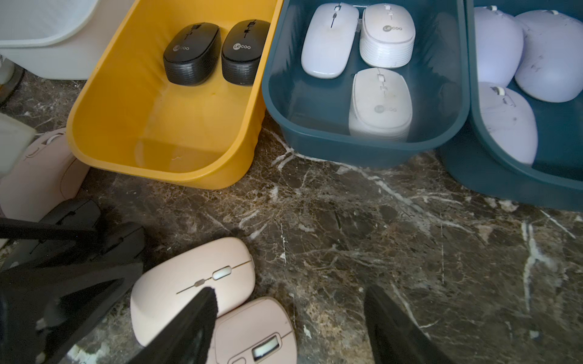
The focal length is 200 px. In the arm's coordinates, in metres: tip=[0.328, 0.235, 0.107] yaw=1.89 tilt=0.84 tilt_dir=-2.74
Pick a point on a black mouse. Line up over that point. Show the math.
Black mouse: pixel (246, 38)
Going straight down, the gripper lands at: (300, 282)
Error right in the image: about -0.061 m
Error up in the image: about 0.242 m
Image right, in the arm's axes = (cos(yaw), sin(yaw)) = (cos(1.89), sin(1.89)) = (-0.314, 0.949)
Image up, in the arm's axes = (-sin(yaw), cos(yaw)) = (-0.949, -0.314)
Move = error right * image right + error up * image up = -0.061 * (-0.314, 0.949) + 0.242 * (-0.949, -0.314) = (-0.211, -0.134) m
Target = tip + move = (0.328, 0.235) + (-0.211, -0.134) = (0.117, 0.101) m
Distance to move = sqrt((-0.211)^2 + (-0.134)^2) = 0.250 m
Lined up to begin with (within 0.02 m)? 0.250 >= 0.02, so no
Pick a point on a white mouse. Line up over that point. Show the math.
White mouse: pixel (331, 33)
Going straight down, the gripper lands at: (300, 282)
Error right in the image: about 0.038 m
Error up in the image: about 0.249 m
Image right, in the arm's axes = (cos(yaw), sin(yaw)) = (cos(1.89), sin(1.89)) = (-0.314, 0.949)
Image up, in the arm's axes = (-sin(yaw), cos(yaw)) = (-0.949, -0.314)
Move = error right * image right + error up * image up = 0.038 * (-0.314, 0.949) + 0.249 * (-0.949, -0.314) = (-0.248, -0.042) m
Target = tip + move = (0.328, 0.235) + (-0.248, -0.042) = (0.080, 0.193) m
Distance to move = sqrt((-0.248)^2 + (-0.042)^2) = 0.252 m
Lined up to begin with (within 0.02 m)? 0.252 >= 0.02, so no
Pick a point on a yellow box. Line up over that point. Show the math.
Yellow box: pixel (150, 128)
Going straight down, the gripper lands at: (300, 282)
Error right in the image: about -0.178 m
Error up in the image: about 0.155 m
Image right, in the arm's axes = (cos(yaw), sin(yaw)) = (cos(1.89), sin(1.89)) = (-0.314, 0.949)
Image up, in the arm's axes = (-sin(yaw), cos(yaw)) = (-0.949, -0.314)
Move = error right * image right + error up * image up = -0.178 * (-0.314, 0.949) + 0.155 * (-0.949, -0.314) = (-0.091, -0.218) m
Target = tip + move = (0.328, 0.235) + (-0.091, -0.218) = (0.237, 0.017) m
Distance to move = sqrt((-0.091)^2 + (-0.218)^2) = 0.236 m
Lined up to begin with (within 0.02 m)? 0.236 >= 0.02, so no
